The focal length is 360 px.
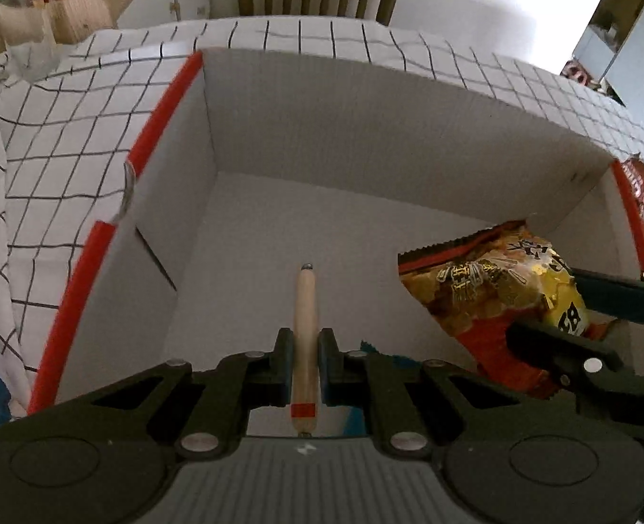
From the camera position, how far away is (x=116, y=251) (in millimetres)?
121

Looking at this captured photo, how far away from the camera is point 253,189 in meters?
0.241

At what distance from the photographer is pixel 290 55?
0.528 ft

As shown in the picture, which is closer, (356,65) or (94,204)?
(356,65)

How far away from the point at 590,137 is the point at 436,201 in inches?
12.08

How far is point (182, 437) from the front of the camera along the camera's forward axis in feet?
0.190

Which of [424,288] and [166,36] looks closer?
[424,288]

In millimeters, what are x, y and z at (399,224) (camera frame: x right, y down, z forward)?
(54, -26, 244)

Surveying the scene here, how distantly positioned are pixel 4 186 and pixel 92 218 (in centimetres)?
12.5

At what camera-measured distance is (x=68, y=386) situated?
9.3 cm

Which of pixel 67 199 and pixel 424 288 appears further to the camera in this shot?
pixel 67 199

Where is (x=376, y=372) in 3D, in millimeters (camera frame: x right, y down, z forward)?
(14, 29, 89)

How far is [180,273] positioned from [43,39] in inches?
14.98

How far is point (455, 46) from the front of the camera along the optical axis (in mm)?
368

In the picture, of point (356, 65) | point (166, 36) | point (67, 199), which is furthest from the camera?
point (166, 36)

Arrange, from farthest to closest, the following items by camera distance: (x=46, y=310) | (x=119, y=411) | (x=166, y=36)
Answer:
(x=166, y=36)
(x=46, y=310)
(x=119, y=411)

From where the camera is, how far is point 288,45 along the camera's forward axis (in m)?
0.324

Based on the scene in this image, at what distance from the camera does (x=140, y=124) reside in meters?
0.261

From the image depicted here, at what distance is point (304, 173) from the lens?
0.239 metres

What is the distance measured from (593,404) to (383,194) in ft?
0.648

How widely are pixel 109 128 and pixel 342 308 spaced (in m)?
0.249

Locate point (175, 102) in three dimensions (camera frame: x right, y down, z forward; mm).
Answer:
(-69, -75, 145)

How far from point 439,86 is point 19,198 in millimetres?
328
